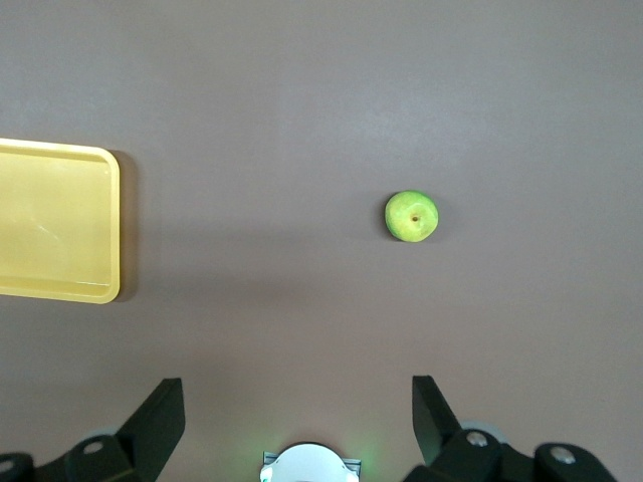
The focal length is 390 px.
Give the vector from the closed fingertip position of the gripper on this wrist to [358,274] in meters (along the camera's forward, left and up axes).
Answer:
(0.507, -0.070, 0.005)

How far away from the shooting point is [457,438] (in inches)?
4.19

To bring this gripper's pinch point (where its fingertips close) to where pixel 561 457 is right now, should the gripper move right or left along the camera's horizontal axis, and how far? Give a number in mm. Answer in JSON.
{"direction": "right", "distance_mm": 68}

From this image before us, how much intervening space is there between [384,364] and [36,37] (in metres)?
0.79

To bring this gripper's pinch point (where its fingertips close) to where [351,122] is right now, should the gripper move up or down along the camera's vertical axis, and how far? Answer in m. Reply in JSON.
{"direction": "up", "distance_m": 0.254}

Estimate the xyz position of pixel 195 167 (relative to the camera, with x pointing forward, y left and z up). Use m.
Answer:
(0.645, 0.213, 0.125)

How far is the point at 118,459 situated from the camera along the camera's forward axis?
9.9 cm

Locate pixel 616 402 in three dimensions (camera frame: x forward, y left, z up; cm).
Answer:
(70.2, -53.3, -29.1)

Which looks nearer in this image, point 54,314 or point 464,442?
point 464,442

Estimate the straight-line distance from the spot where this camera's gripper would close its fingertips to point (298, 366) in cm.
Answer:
56.8

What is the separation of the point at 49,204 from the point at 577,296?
92.1 centimetres

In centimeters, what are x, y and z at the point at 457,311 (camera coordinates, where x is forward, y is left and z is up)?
(67.8, -23.4, -12.1)

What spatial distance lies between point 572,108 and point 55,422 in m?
1.08

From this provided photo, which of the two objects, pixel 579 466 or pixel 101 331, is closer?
pixel 579 466

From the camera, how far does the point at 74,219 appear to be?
66.4 cm

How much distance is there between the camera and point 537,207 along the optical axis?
640 millimetres

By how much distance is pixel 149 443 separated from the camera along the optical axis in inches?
4.69

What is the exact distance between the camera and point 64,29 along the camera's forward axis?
2.004 ft

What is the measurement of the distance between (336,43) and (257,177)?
0.24 metres

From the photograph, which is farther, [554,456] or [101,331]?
[101,331]

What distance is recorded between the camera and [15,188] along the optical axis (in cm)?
65.5

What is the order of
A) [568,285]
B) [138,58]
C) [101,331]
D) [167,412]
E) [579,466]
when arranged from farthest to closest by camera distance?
[101,331] → [568,285] → [138,58] → [167,412] → [579,466]

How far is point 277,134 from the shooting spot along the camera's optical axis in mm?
631

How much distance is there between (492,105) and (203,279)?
1.836 feet

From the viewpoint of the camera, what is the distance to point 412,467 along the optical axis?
2.428ft

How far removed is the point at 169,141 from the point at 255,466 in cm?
62.6

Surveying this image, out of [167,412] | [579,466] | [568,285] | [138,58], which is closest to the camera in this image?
[579,466]
